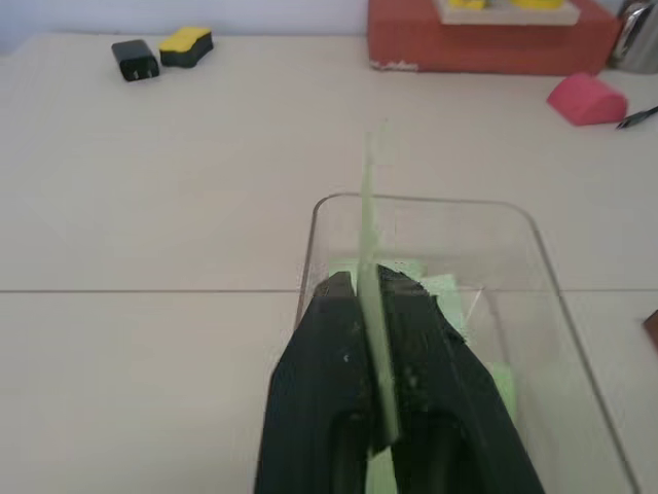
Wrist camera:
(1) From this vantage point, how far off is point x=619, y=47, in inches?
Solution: About 17.7in
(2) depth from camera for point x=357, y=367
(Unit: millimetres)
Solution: About 60mm
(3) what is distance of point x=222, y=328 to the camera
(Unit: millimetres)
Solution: About 220mm
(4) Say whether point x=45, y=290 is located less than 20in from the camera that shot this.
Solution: Yes
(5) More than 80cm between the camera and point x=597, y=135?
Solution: No
